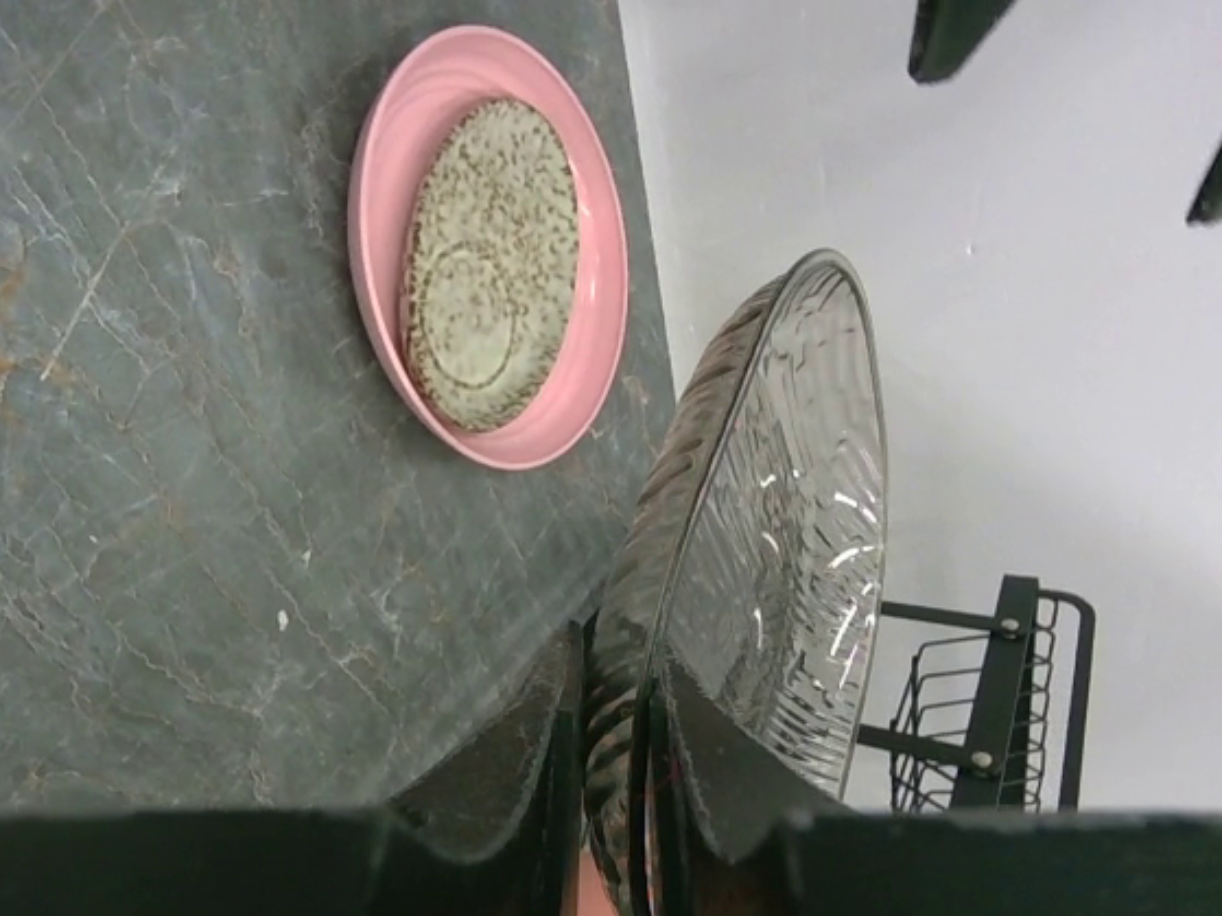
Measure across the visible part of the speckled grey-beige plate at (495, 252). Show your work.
Physical span: about 16.4 cm
Edge pixels: (474, 432), (507, 99)
Span in pixels = sqrt((507 - 474)^2 + (432 - 99)^2) = 335 px
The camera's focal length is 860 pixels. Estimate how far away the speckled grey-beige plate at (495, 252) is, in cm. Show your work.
Distance = focal length * physical span / span in pixels = 860 * 16.4 / 335 = 42.1 cm
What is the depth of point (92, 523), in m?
0.274
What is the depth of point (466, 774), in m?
0.084
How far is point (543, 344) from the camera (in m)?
0.447
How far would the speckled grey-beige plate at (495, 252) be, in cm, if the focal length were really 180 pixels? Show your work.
Distance = focal length * physical span / span in pixels = 180 * 16.4 / 335 = 8.8 cm
